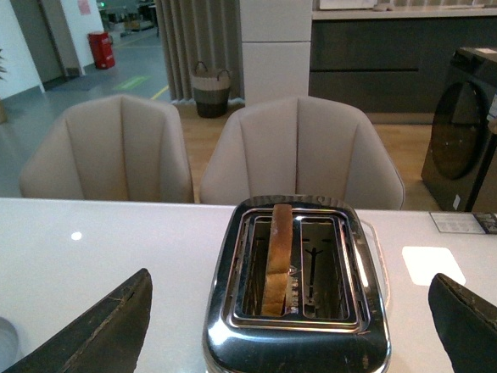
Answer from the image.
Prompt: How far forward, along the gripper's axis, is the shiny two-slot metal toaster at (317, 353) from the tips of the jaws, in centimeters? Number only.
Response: 8.6

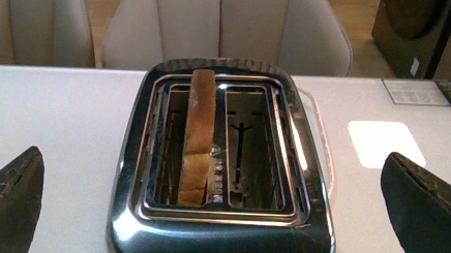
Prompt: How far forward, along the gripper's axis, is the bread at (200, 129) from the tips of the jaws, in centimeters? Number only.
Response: 15.3

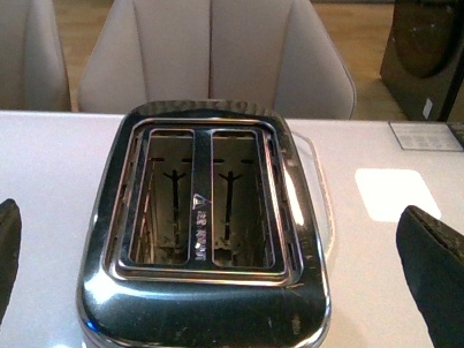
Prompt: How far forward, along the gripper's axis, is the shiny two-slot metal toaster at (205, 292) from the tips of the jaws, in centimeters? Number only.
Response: 10.1

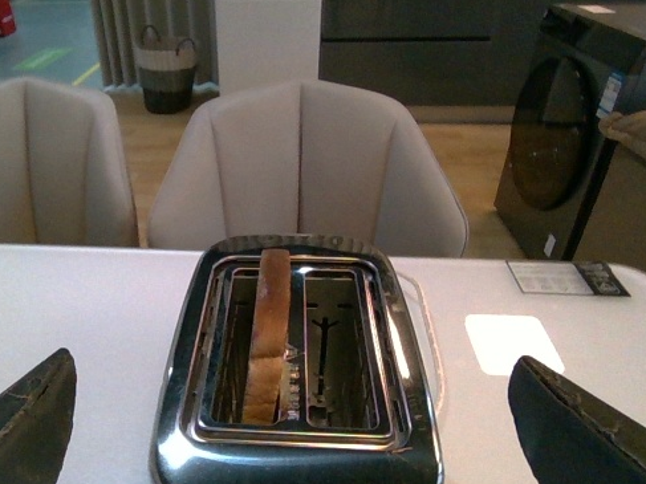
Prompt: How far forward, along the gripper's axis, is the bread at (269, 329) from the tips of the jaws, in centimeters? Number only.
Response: 15.2

